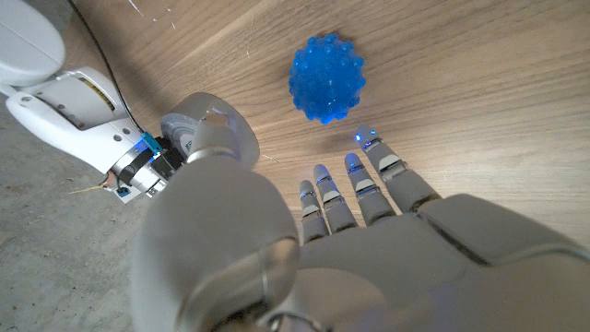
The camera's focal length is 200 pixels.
Question: For this image, determine the depth of pixel x=222, y=84.
Answer: 21.8 cm

Question: What distance is there between pixel x=222, y=84 and pixel x=354, y=41?
Answer: 13.6 cm

Question: depth of pixel x=342, y=58
Answer: 15.0 cm

Question: Compute the norm of the vector from pixel x=354, y=70 to pixel x=393, y=130.
Answer: 7.2 cm

Question: Who's farther from the camera here, pixel x=354, y=41 or pixel x=393, y=130?
Answer: pixel x=393, y=130

Question: Does the gap between the lens and pixel x=346, y=41 exceed 8.9 cm? Reply YES or NO.
Answer: YES

Question: Estimate the distance between the camera and pixel x=354, y=70.
Answer: 15.4 cm

